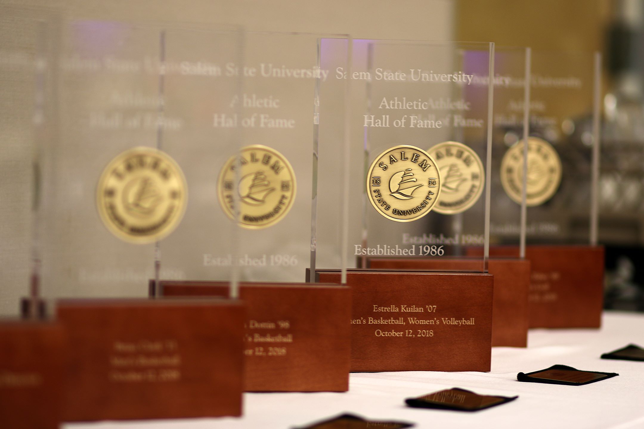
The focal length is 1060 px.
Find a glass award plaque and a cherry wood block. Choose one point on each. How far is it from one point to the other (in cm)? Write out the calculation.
Glass award plaque: at (130, 220), depth ≈ 64.1 cm
Cherry wood block: at (288, 332), depth ≈ 70.1 cm
Gap across the image ≈ 11.9 cm
Depth gap = 70.1 - 64.1 = 6.0 cm
Distance = √(gap across the image² + depth gap²) = √(11.9² + 6.0²) = 13.3 cm
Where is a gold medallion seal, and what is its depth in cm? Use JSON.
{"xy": [141, 195], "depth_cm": 64.1}
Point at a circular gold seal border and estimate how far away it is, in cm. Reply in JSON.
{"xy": [109, 220], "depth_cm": 63.9}
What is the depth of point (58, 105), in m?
0.635
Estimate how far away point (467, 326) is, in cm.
77.5
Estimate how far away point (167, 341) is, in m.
0.623
